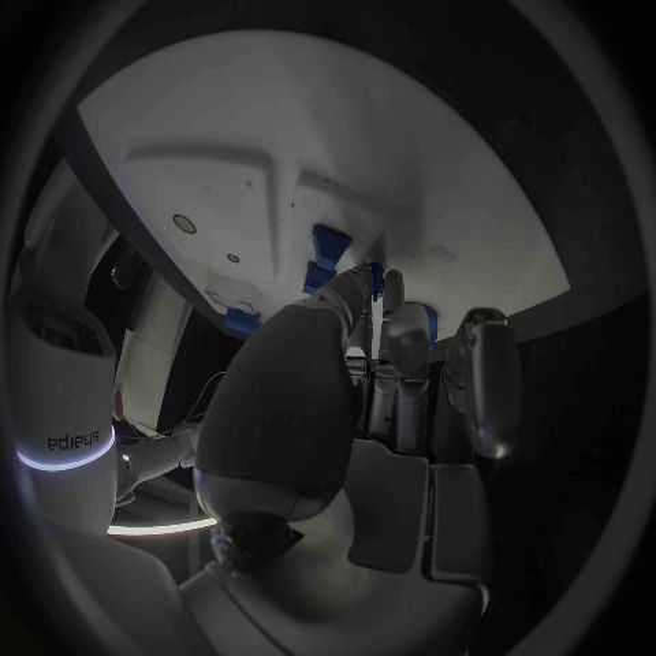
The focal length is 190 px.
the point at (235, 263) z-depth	0.164 m
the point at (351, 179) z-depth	0.085 m
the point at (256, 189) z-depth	0.087 m
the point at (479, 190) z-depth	0.066 m
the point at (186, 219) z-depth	0.113 m
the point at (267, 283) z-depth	0.210 m
